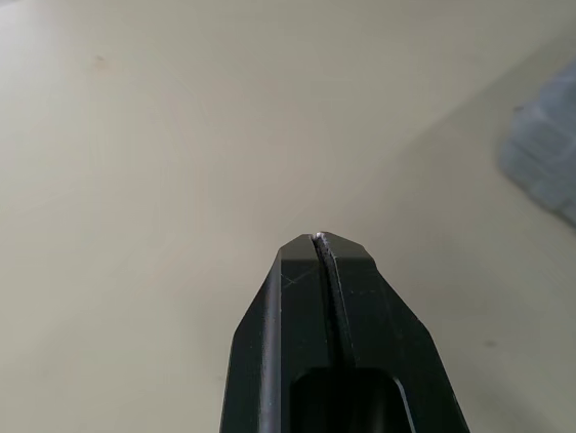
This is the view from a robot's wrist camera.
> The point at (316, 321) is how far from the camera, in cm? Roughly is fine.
6 centimetres
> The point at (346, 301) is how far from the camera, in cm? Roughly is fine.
7 centimetres
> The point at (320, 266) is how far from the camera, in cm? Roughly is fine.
8 centimetres
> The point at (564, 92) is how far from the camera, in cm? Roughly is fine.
17 centimetres
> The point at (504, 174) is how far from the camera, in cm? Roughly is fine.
19 centimetres
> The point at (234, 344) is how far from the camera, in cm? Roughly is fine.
7 centimetres
